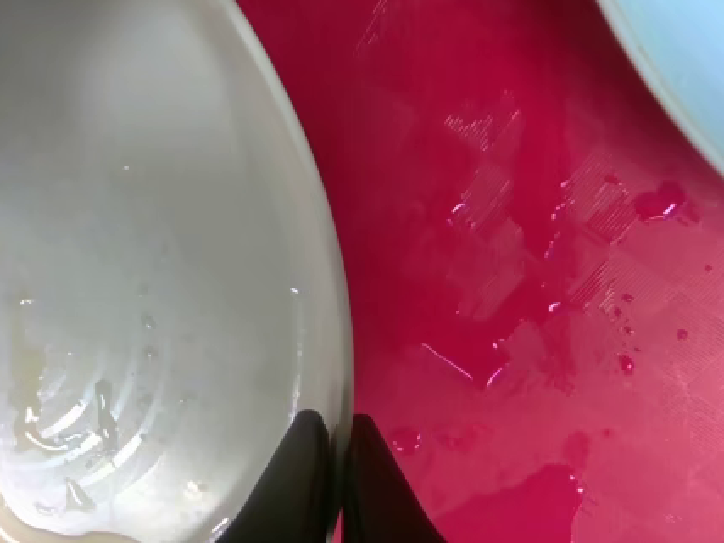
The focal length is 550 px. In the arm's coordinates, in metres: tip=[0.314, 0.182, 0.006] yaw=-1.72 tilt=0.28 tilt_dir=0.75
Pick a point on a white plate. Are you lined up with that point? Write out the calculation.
White plate: pixel (63, 201)
Where the gripper would land: (345, 406)
Error right in the picture: about -0.055 m
Error up in the picture: about 0.037 m
Picture right, in the arm's axes = (cos(yaw), sin(yaw)) = (cos(-1.72), sin(-1.72)) = (-0.149, -0.989)
Picture up, in the arm's axes = (-sin(yaw), cos(yaw)) = (0.989, -0.149)
Move = error right * picture right + error up * picture up = -0.055 * (-0.149, -0.989) + 0.037 * (0.989, -0.149) = (0.045, 0.049) m
Target = tip + move = (0.314, 0.182) + (0.045, 0.049) = (0.359, 0.231) m
Distance to move = sqrt(0.045^2 + 0.049^2) = 0.067 m
Lined up (within 0.02 m)? 0.067 >= 0.02, so no
